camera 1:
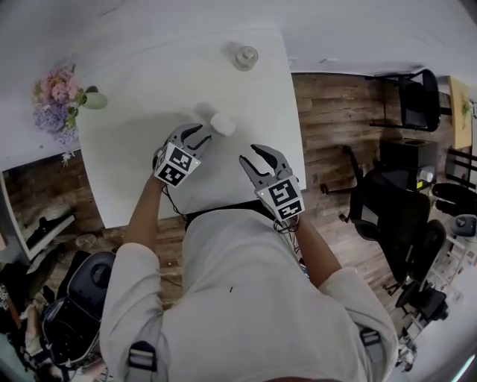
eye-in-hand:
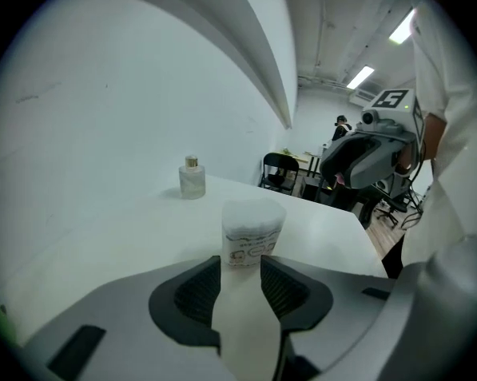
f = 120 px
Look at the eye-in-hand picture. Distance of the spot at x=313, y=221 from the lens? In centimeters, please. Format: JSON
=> {"value_cm": 25.5}
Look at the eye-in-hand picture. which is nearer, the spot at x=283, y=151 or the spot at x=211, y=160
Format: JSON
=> {"value": "spot at x=211, y=160"}
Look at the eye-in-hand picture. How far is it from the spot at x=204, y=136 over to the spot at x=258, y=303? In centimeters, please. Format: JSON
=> {"value_cm": 53.9}
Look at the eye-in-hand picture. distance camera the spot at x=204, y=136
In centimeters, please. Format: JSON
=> {"value_cm": 47.3}
